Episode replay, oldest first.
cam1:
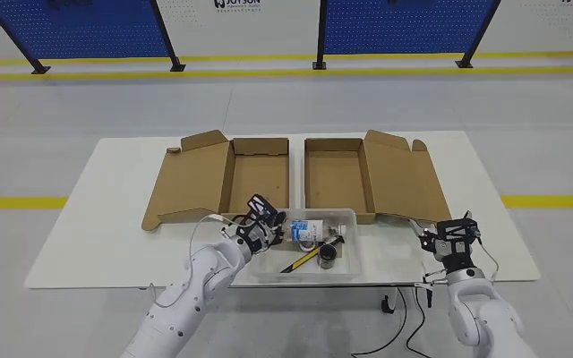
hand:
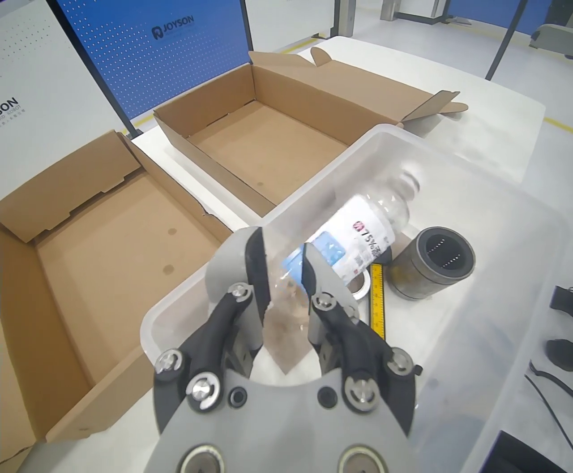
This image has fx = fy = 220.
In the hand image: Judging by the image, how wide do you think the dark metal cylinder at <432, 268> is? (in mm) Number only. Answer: 51
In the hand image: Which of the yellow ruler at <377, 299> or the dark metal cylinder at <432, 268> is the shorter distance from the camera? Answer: dark metal cylinder
